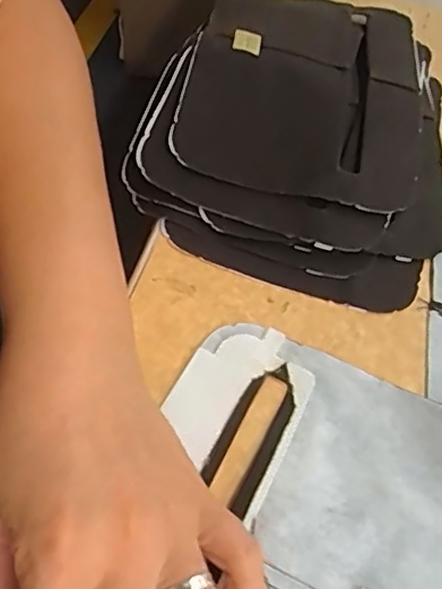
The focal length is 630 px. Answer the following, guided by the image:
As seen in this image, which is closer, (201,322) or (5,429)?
(5,429)

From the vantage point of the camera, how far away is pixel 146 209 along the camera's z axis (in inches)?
12.67

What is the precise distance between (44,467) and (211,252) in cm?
14.5

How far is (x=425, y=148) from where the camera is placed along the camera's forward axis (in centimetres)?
34.6

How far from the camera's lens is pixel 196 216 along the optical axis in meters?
0.315

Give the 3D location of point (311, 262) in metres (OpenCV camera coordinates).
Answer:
(0.043, -0.015, 0.306)

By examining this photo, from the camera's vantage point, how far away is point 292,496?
242 millimetres

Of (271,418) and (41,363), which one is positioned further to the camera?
(271,418)

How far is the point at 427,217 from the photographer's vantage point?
325 mm

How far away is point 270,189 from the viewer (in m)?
0.317

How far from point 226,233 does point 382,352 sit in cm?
9.3

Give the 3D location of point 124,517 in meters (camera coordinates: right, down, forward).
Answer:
(-0.029, 0.068, 0.193)

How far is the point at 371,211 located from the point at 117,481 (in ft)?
0.609

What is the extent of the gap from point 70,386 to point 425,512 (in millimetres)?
144

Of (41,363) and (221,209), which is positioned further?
(221,209)

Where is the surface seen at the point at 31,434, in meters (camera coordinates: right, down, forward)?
(-0.061, 0.045, 0.200)

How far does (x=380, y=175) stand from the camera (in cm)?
32.2

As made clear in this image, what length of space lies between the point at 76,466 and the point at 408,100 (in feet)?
0.911

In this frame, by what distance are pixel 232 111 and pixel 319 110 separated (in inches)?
1.87

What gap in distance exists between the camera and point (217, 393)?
266 millimetres

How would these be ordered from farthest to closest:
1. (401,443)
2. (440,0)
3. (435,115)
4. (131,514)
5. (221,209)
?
(440,0), (435,115), (221,209), (401,443), (131,514)

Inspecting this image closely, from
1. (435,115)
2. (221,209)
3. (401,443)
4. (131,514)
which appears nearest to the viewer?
(131,514)

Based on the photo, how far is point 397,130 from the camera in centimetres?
34.4
